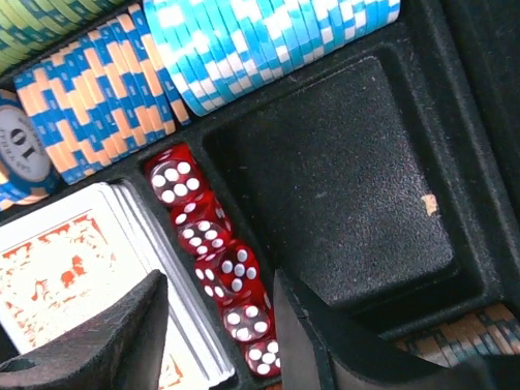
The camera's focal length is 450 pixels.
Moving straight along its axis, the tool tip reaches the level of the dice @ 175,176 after 2.9cm.
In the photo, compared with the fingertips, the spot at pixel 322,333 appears lower.
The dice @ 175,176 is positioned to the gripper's left.
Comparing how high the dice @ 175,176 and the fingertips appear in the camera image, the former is higher.
